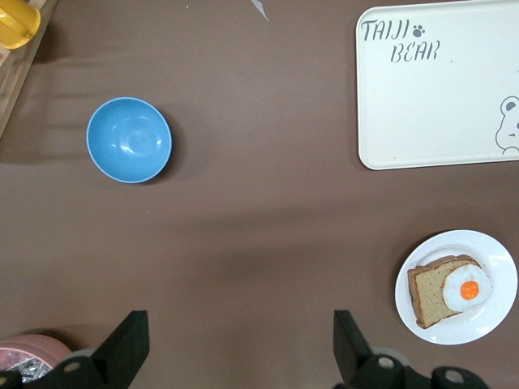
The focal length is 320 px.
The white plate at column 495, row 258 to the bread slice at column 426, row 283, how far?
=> 0.137m
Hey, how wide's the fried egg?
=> 0.081m
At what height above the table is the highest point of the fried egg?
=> 0.042m
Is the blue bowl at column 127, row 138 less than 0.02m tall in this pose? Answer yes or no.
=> no
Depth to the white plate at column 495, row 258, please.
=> 0.560m
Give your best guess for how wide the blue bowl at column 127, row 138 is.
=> 0.134m
